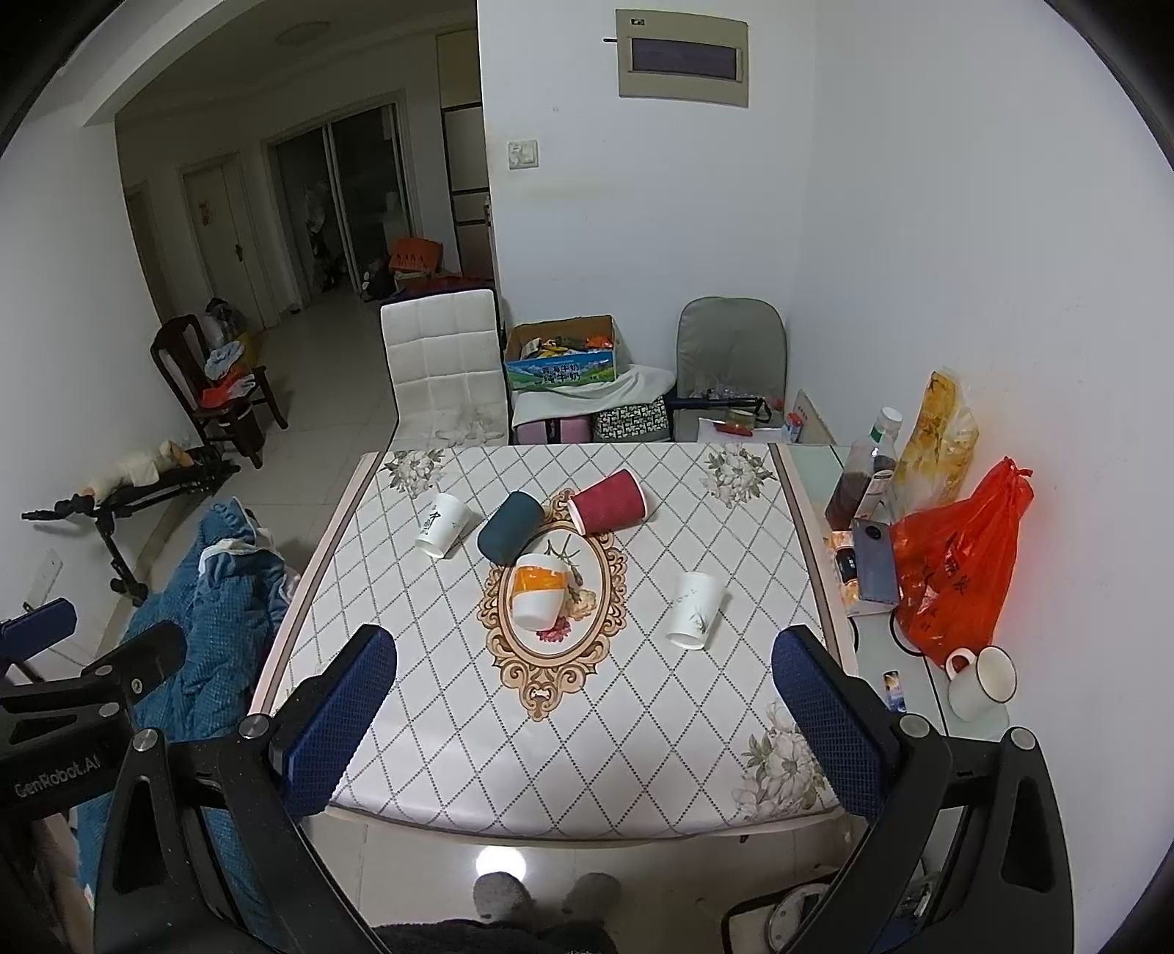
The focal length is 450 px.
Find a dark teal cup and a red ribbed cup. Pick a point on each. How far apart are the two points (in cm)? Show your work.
Dark teal cup: pixel (511, 538), depth ≈ 68.1 cm
Red ribbed cup: pixel (611, 501), depth ≈ 69.9 cm
Gap in the image plane ≈ 16.3 cm
Depth gap = 69.9 - 68.1 = 1.8 cm
Distance = √(gap in the image plane² + depth gap²) = √(16.3² + 1.8²) = 16.4 cm
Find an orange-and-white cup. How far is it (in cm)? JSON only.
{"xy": [538, 599], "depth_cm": 58.5}
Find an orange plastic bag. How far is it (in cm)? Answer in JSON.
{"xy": [962, 580], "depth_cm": 46.0}
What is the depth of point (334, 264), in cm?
411.0
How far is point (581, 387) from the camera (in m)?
1.374
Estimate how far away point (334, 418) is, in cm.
235.6
